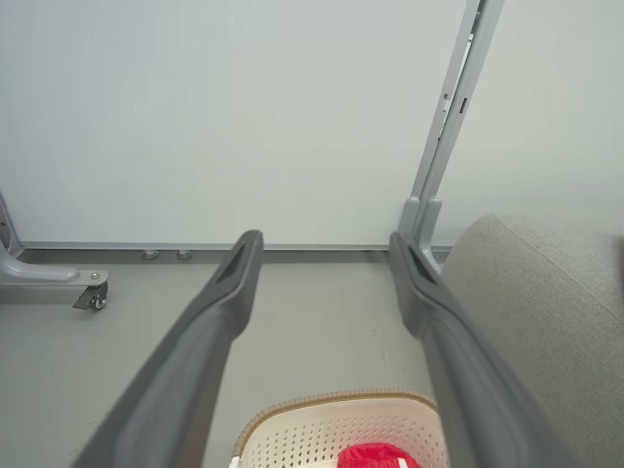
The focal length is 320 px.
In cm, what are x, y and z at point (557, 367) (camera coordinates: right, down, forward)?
(33.0, 18.0, 41.6)

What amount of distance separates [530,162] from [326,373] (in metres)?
0.769

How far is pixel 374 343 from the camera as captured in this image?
0.711 meters

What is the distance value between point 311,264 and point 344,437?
0.493 m

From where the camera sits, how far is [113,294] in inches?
28.98

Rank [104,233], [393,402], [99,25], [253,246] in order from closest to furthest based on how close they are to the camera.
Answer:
[253,246] → [393,402] → [99,25] → [104,233]

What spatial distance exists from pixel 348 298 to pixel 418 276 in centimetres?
75.3

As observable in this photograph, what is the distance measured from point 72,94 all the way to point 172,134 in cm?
18.7

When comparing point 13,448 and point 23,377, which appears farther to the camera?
point 23,377

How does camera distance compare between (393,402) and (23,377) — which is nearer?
(393,402)

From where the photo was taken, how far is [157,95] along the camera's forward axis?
61.1 centimetres

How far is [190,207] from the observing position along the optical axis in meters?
0.750

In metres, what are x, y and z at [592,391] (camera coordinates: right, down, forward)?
(0.341, 0.193, 0.371)

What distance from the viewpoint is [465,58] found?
680 millimetres

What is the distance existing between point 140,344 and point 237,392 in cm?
22.4

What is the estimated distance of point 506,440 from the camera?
51 millimetres

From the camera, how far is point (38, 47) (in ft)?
1.749

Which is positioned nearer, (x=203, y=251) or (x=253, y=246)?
(x=253, y=246)

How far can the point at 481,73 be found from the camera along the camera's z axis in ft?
2.285

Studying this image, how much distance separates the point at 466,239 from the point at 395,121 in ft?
1.013

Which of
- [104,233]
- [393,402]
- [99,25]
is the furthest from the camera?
[104,233]

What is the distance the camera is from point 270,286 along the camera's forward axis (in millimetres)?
824

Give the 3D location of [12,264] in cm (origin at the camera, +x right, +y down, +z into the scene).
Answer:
(-59.6, 6.1, 62.0)
